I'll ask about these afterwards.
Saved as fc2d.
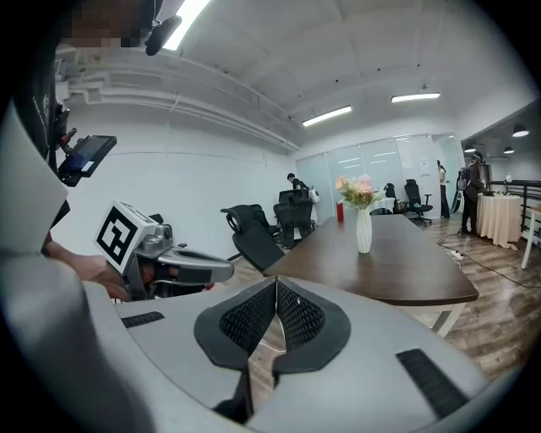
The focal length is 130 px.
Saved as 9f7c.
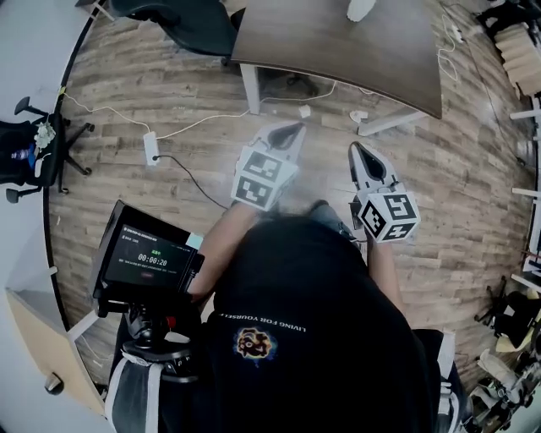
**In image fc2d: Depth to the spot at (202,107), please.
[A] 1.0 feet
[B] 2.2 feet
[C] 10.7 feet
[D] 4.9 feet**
[D] 4.9 feet

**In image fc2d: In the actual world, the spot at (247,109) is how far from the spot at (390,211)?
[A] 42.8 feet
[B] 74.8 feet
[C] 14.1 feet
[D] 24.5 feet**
[C] 14.1 feet

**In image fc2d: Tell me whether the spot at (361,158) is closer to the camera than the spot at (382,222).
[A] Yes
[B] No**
[B] No

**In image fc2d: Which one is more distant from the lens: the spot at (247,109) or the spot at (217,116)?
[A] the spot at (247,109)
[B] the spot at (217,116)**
[A] the spot at (247,109)

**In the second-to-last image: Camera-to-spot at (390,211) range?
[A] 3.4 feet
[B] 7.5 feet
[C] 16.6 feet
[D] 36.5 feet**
[B] 7.5 feet

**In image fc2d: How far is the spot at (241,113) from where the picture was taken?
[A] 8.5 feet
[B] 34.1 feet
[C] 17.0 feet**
[A] 8.5 feet

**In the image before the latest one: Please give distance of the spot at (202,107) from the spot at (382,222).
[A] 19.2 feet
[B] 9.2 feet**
[B] 9.2 feet

